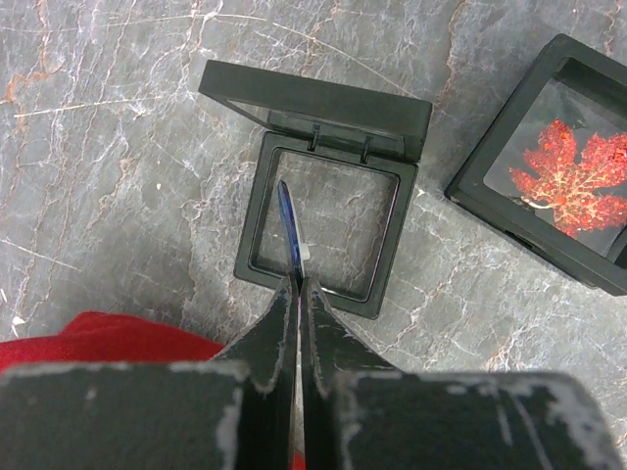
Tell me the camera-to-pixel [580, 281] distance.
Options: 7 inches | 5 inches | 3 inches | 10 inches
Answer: 7 inches
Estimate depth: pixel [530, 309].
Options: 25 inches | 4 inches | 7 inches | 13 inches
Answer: 7 inches
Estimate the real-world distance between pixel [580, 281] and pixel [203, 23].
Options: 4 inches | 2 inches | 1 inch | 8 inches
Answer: 8 inches
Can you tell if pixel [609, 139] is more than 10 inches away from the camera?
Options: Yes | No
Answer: No
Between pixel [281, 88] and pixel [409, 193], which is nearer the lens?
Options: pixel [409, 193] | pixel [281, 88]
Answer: pixel [281, 88]
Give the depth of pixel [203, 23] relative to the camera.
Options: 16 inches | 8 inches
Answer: 8 inches
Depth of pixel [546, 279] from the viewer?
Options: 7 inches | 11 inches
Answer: 7 inches
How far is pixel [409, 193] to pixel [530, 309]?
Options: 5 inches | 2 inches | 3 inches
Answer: 3 inches
